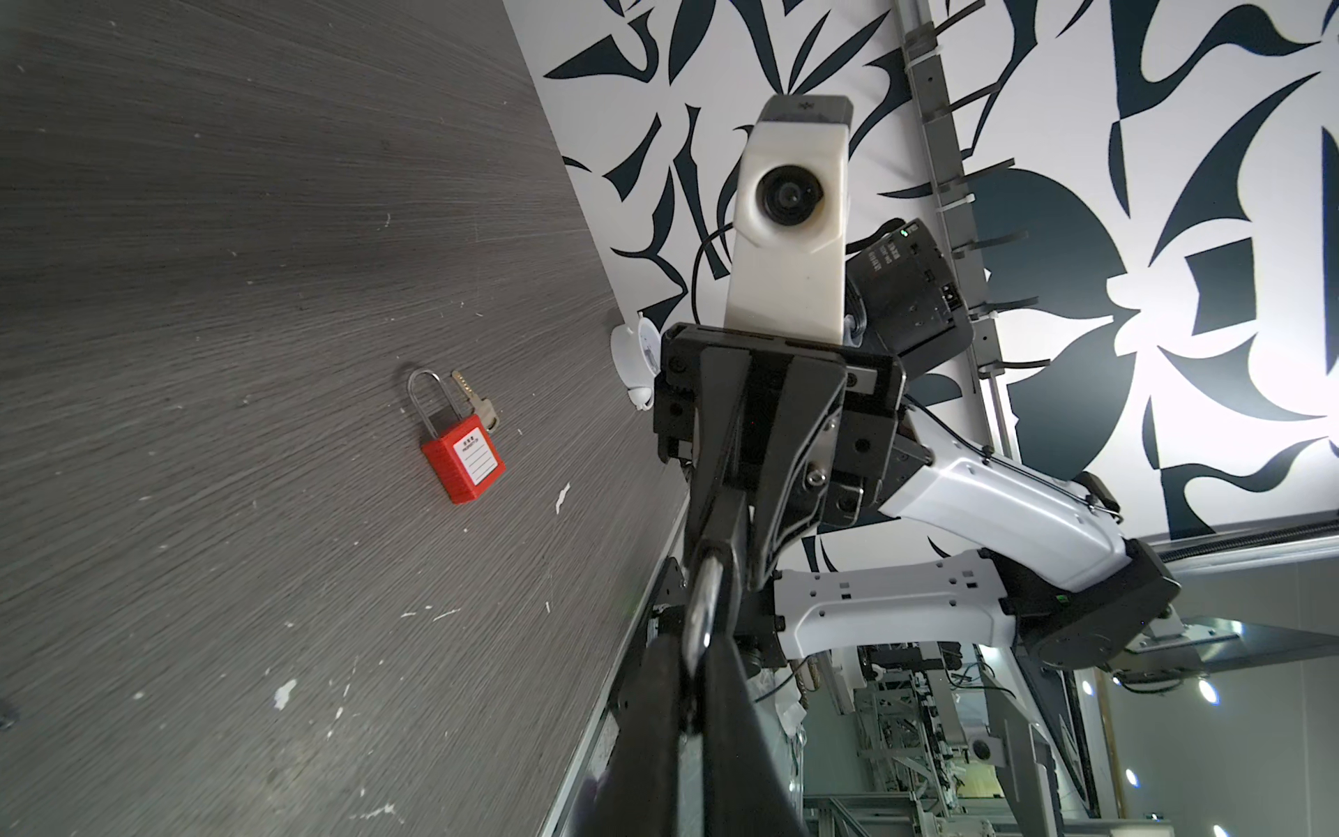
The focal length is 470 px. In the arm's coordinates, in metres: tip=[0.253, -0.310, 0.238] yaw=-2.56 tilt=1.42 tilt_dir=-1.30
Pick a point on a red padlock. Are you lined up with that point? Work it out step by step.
Red padlock: pixel (463, 462)
Going straight down, the gripper lands at: (108, 770)
Offset right in the picture ~ 0.071 m
Offset up in the picture ~ 0.162 m
Picture right, in the arm's axes = (cos(yaw), sin(yaw)) = (cos(-2.56), sin(-2.56)) = (-0.836, -0.549)
Picture up, in the arm's axes = (-sin(yaw), cos(yaw)) = (0.549, -0.836)
Move = offset right * picture right + offset up * picture up = 0.071 * (-0.836, -0.549) + 0.162 * (0.549, -0.836) = (0.030, -0.174) m
New position = tip + move = (0.253, -0.310) + (0.030, -0.174) = (0.283, -0.484) m
Length of the move = sqrt(0.030**2 + (-0.174)**2) = 0.177 m
Lined up (within 0.02 m)? 0.177 >= 0.02, so no
